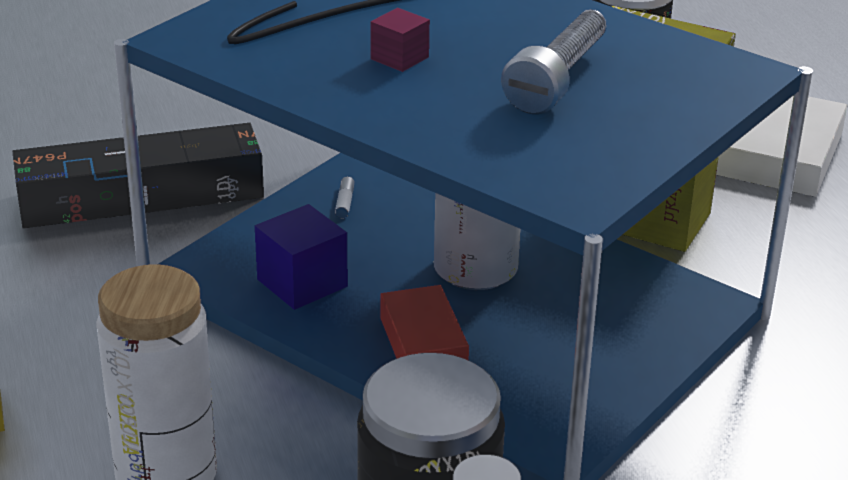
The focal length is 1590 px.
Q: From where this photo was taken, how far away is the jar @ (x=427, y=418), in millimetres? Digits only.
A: 813
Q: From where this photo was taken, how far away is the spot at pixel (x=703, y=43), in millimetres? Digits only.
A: 1042
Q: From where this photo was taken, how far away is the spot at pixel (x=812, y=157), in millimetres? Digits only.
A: 1251
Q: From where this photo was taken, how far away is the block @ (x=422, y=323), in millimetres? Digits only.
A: 1049
